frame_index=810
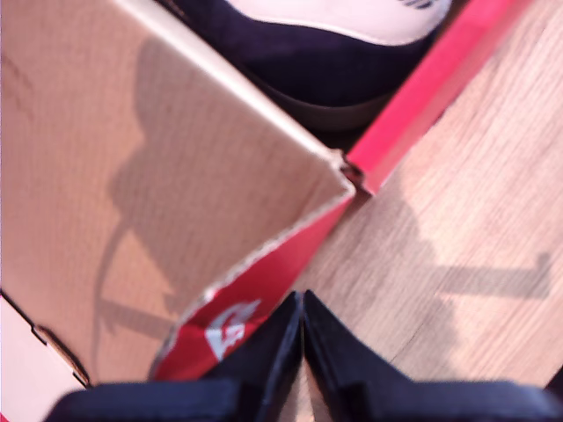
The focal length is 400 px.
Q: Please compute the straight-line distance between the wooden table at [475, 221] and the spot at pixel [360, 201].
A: 5.2 centimeters.
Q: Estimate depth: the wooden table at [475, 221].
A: 18.2 centimeters.
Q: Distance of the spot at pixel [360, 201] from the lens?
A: 19.4 centimeters.
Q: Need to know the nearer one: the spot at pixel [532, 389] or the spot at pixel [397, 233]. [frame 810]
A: The spot at pixel [532, 389].
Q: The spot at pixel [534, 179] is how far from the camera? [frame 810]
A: 17.6 centimeters.
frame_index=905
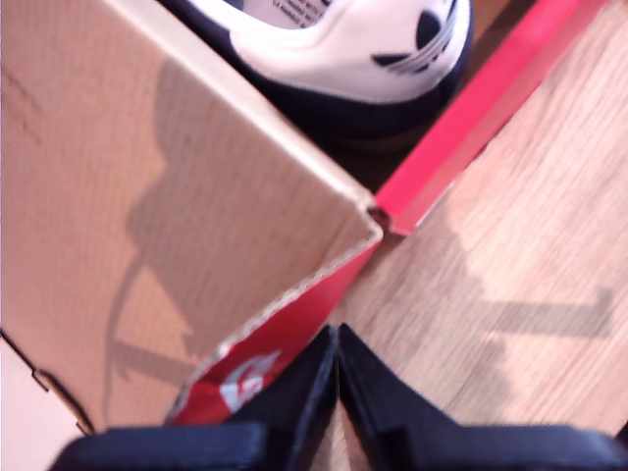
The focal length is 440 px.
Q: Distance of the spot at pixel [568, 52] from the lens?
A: 18.2 centimeters.
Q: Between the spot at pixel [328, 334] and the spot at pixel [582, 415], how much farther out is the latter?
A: 5.7 centimeters.
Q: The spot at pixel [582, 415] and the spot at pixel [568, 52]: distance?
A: 14.7 centimeters.
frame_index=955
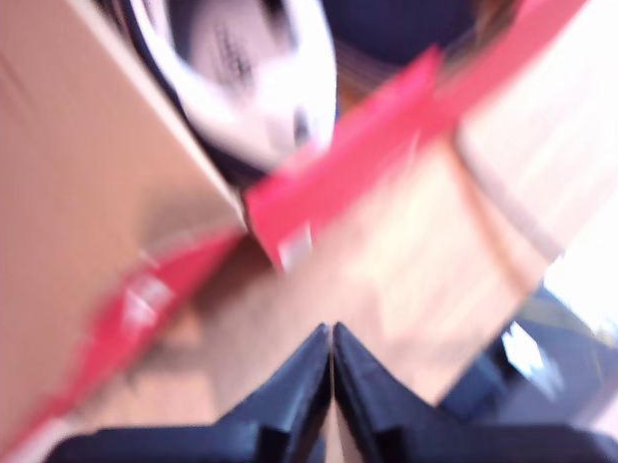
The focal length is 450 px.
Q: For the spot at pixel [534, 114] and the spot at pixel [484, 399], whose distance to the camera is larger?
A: The spot at pixel [534, 114].
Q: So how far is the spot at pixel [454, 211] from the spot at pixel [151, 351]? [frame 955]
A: 19.6 centimeters.
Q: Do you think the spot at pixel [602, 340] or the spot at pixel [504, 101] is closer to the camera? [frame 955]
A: The spot at pixel [602, 340].
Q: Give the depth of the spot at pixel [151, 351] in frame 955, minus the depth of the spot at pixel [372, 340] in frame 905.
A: 5.7 centimeters.
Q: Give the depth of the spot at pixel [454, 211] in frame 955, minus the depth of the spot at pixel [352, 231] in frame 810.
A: 7.8 centimeters.
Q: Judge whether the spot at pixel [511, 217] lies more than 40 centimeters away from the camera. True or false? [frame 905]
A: False.
